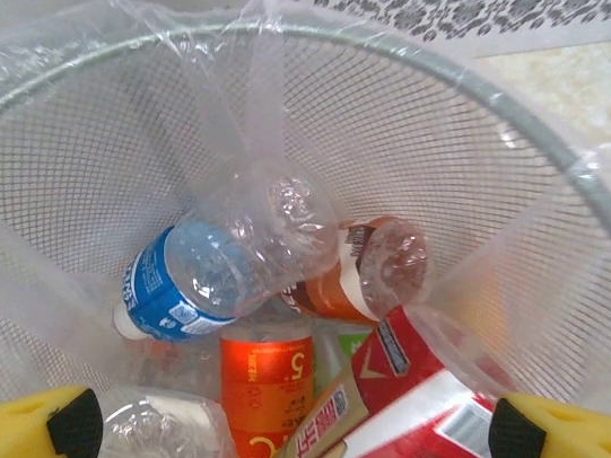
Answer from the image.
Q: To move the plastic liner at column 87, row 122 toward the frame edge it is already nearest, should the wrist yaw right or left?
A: right
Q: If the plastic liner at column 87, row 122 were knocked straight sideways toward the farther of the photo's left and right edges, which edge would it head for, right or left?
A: right
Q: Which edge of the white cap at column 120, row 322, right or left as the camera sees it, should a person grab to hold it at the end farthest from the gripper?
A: left
